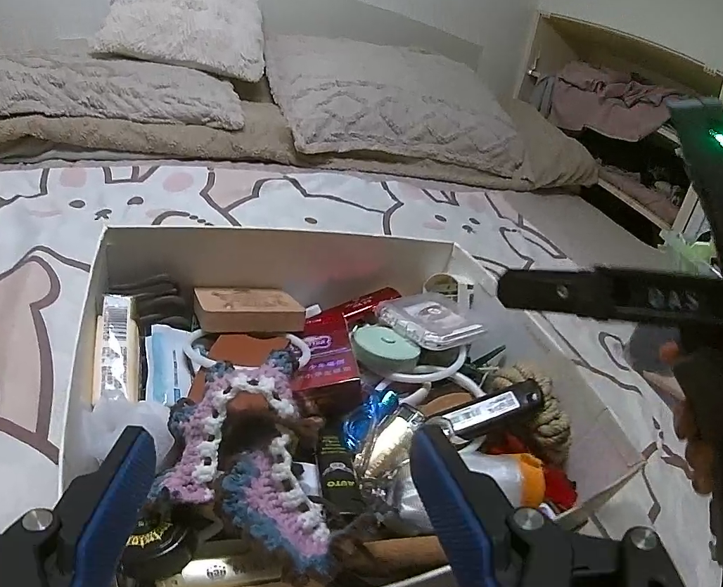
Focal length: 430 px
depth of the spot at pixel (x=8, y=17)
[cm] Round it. 66 cm.
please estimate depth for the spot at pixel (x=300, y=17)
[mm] 1049 mm.
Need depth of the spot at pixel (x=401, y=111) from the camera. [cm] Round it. 93 cm.
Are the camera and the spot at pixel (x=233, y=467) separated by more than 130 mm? Yes.
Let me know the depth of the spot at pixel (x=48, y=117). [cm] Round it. 56 cm.
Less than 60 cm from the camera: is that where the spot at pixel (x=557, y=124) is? No.
